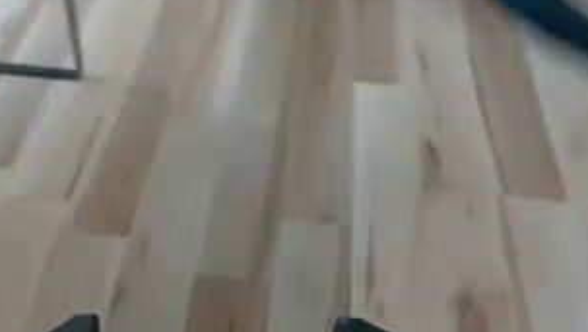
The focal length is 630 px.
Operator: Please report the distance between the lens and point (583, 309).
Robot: I'd estimate 0.368 m.
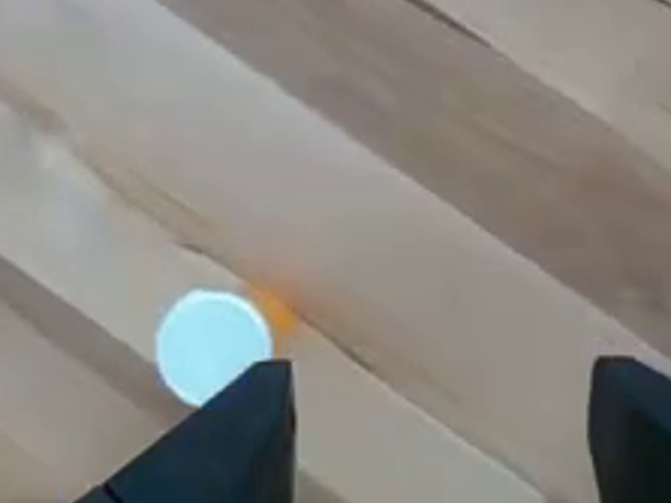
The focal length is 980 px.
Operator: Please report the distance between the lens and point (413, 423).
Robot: I'd estimate 0.287 m.
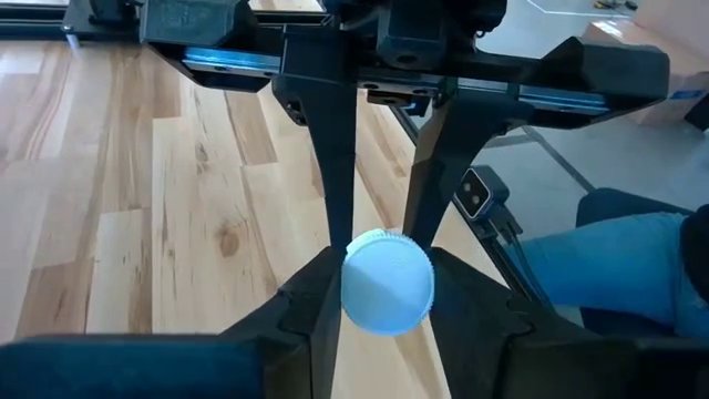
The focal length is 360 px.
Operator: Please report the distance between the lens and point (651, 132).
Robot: I'd estimate 2.241 m.
